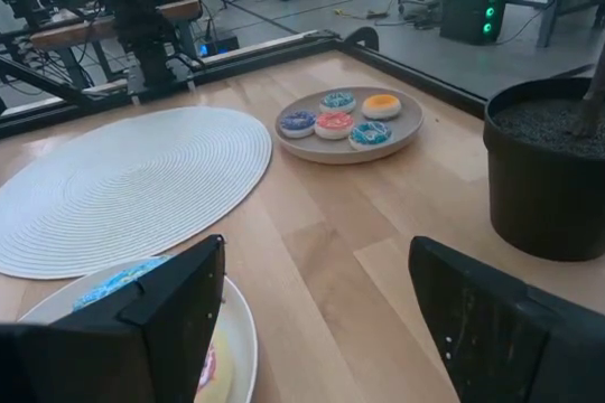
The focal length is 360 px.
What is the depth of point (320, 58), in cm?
73.4
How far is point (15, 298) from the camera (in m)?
0.319
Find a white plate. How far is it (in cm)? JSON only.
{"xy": [234, 322], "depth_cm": 24.7}
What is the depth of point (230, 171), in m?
0.436
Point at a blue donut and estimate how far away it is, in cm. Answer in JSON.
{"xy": [372, 132], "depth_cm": 42.3}
